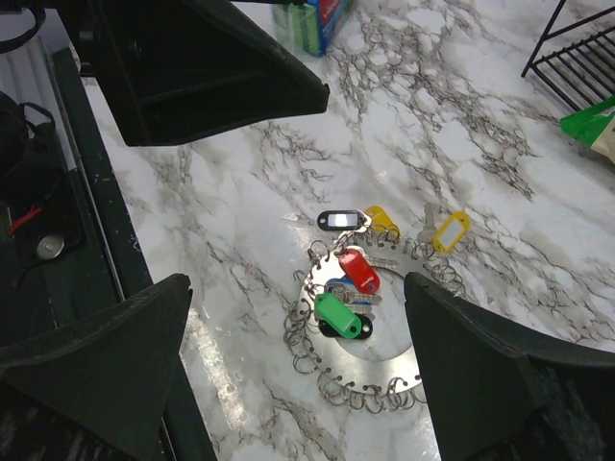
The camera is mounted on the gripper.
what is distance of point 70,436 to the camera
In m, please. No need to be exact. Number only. 0.07
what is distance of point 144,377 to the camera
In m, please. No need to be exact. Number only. 0.11
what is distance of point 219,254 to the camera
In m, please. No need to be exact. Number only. 0.39
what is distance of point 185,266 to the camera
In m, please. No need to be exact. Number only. 0.39
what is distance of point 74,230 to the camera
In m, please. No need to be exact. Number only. 0.41
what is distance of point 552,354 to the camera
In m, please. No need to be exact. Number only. 0.07
